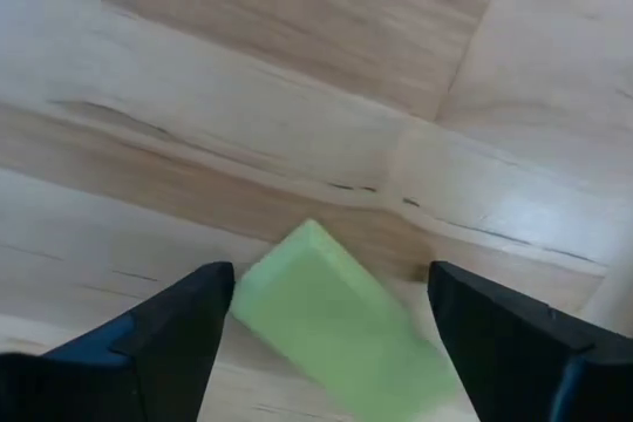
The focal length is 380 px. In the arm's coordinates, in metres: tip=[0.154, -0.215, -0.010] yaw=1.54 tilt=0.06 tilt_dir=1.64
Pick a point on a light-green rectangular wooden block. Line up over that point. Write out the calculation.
Light-green rectangular wooden block: pixel (346, 319)
Where the gripper would land: (332, 277)
Gap right in the picture ≈ 0.003 m
Gap up in the picture ≈ -0.012 m
Picture right, in the arm's axes = (cos(yaw), sin(yaw)) = (cos(1.54), sin(1.54)) = (0.031, 1.000)
Picture up, in the arm's axes = (-sin(yaw), cos(yaw)) = (-1.000, 0.031)
Move = gap right * picture right + gap up * picture up = 0.003 * (0.031, 1.000) + (-0.012) * (-1.000, 0.031) = (0.012, 0.003) m
Target = tip + move = (0.154, -0.215) + (0.012, 0.003) = (0.166, -0.212) m
Length of the move = sqrt(0.012^2 + 0.003^2) = 0.012 m
Lined up before the move (within 0.02 m)? 0.012 < 0.02, so yes
